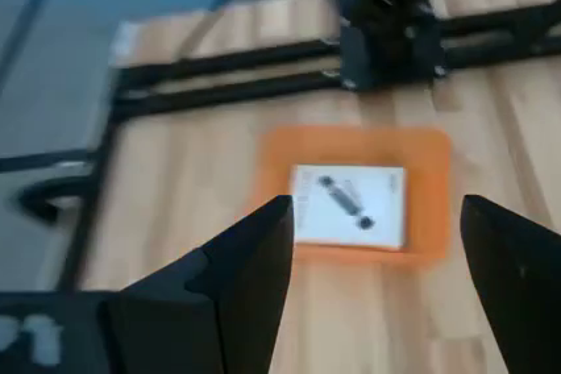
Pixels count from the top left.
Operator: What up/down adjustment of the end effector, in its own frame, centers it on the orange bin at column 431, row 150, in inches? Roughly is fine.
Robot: 4 inches down
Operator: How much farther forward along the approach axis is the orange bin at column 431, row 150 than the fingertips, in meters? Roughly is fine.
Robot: 0.34 meters
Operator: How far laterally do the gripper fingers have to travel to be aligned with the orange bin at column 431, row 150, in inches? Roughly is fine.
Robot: 3 inches to the right
